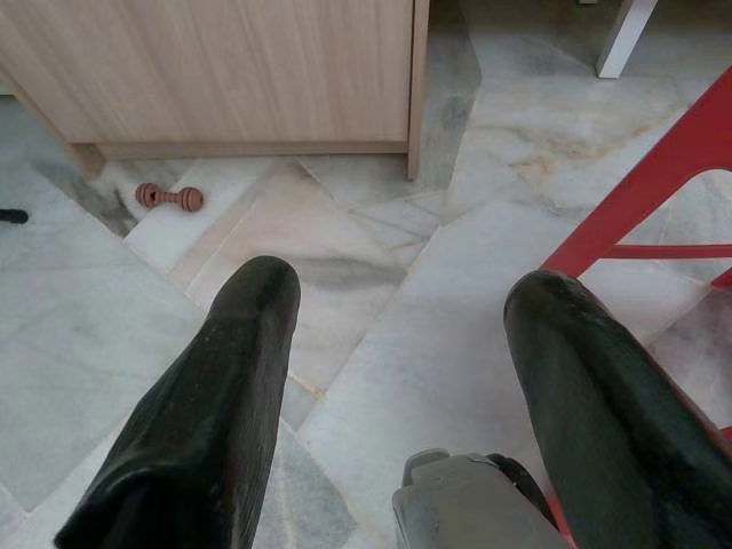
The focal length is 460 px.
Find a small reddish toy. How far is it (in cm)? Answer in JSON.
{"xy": [149, 193], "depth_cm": 78.9}
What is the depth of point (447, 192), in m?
0.796
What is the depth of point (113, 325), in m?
0.700
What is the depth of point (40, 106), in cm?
70.1
